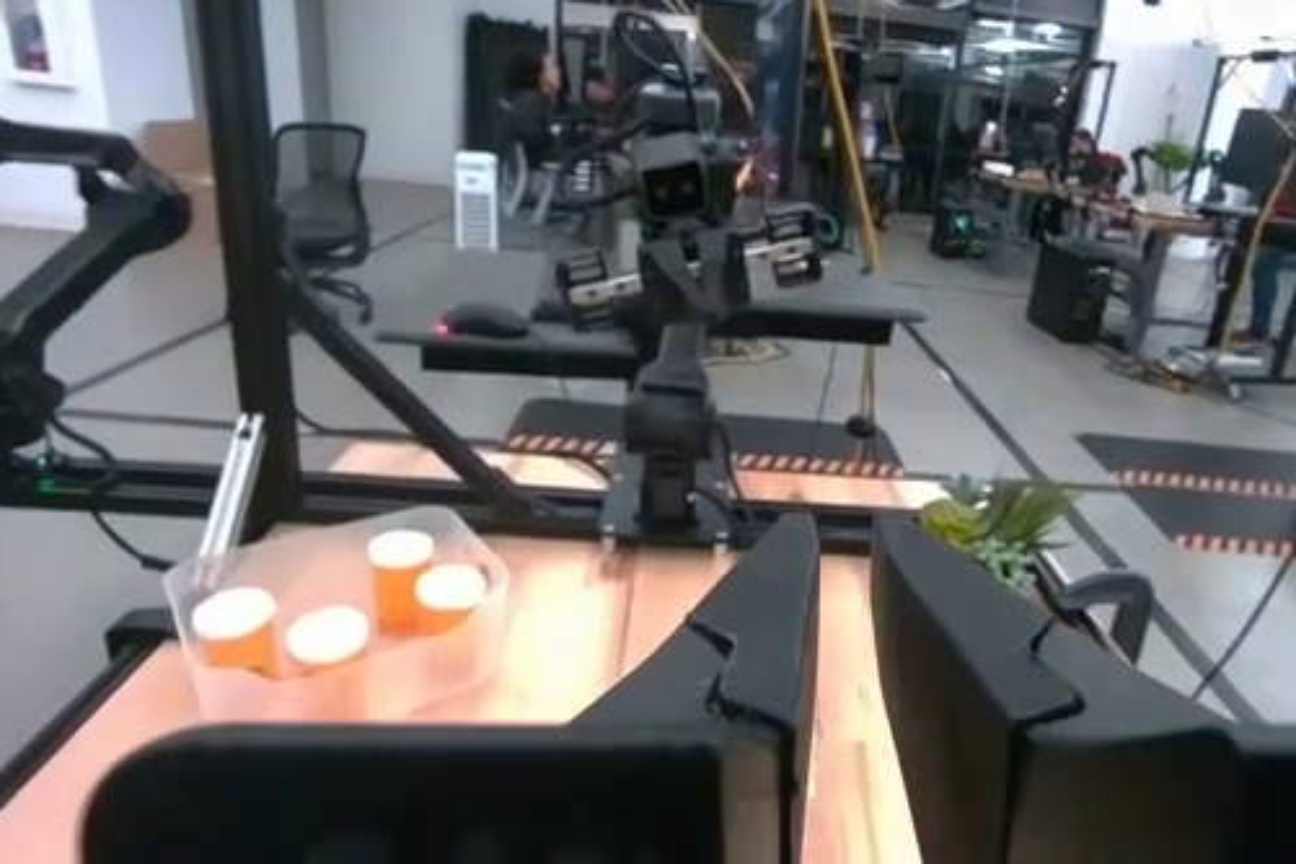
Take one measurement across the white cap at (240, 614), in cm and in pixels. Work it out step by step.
Actual span: about 4.8 cm
Opposite edges: (192, 614), (272, 614)
Span in the image = 272 - 192 = 80 px
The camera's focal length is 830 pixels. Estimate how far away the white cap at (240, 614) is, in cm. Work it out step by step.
Distance = focal length * actual span / span in the image = 830 * 4.8 / 80 = 49.8 cm
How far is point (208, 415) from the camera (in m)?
2.953
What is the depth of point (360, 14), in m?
5.390
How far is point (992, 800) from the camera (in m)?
0.066
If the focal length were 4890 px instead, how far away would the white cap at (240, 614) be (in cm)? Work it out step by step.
Distance = focal length * actual span / span in the image = 4890 * 4.8 / 80 = 293.4 cm
